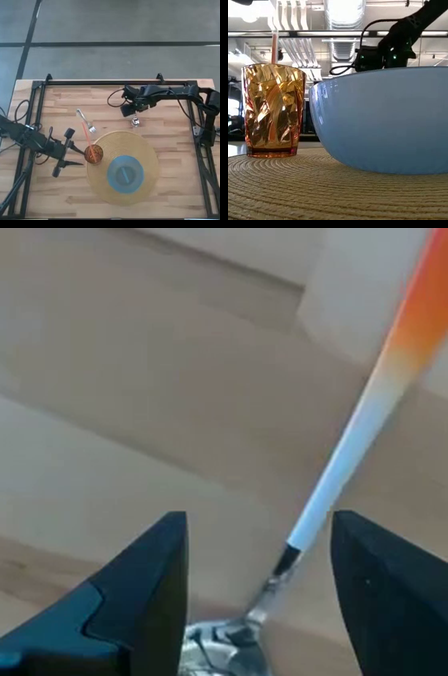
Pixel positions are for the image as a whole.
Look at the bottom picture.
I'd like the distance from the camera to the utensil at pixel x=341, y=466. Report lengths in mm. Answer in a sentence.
The distance from the camera to the utensil at pixel x=341, y=466 is 140 mm.
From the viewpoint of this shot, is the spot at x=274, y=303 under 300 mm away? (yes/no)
Yes.
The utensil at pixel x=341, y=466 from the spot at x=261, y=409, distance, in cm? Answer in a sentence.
distance from the utensil at pixel x=341, y=466 to the spot at x=261, y=409 is roughly 2.6 cm
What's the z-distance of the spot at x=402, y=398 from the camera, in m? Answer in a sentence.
The z-distance from the camera to the spot at x=402, y=398 is 0.137 m.
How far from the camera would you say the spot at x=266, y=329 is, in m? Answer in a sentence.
The spot at x=266, y=329 lies at roughly 0.137 m from the camera.
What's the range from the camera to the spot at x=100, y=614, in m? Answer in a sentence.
The camera sees the spot at x=100, y=614 at a depth of 0.065 m.
